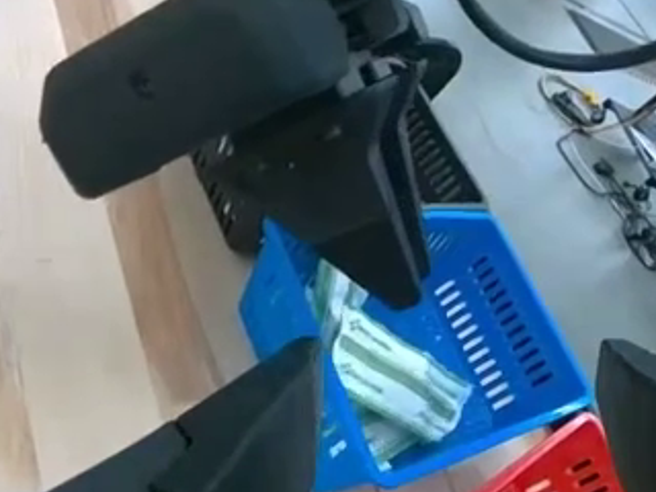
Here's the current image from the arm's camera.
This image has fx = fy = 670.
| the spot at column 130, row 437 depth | 25 centimetres |
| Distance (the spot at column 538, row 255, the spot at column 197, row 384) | 220 centimetres |
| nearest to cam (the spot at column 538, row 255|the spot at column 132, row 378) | The spot at column 132, row 378 |
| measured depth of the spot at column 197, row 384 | 27 centimetres |
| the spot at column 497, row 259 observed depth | 36 centimetres |
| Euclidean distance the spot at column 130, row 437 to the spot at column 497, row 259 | 21 centimetres |
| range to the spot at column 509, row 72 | 318 centimetres |
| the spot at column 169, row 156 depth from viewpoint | 14 centimetres |
